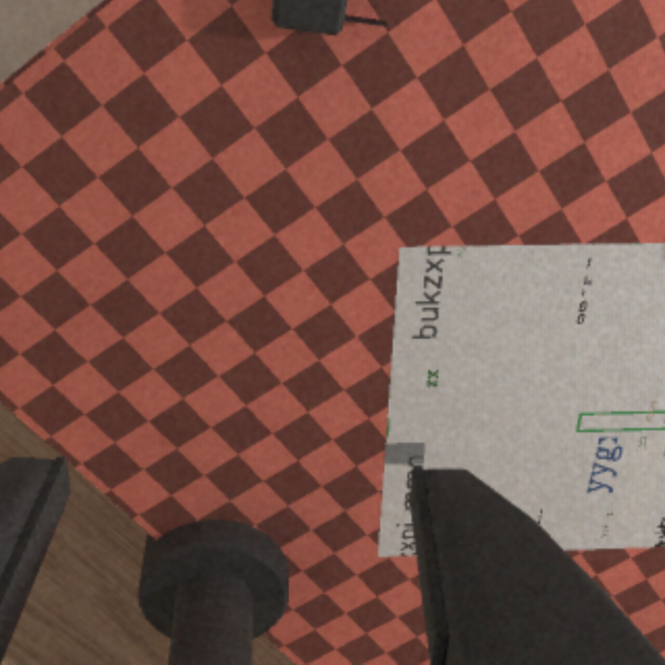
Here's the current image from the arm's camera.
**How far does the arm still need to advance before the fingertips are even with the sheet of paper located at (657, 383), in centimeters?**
Around 30 centimeters forward.

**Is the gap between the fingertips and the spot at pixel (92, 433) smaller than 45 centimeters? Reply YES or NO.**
YES.

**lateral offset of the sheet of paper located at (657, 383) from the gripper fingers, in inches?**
8 inches right.

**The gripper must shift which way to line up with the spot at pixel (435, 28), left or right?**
I'm going with right.

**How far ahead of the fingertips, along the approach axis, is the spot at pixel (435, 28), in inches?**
Approximately 11 inches.

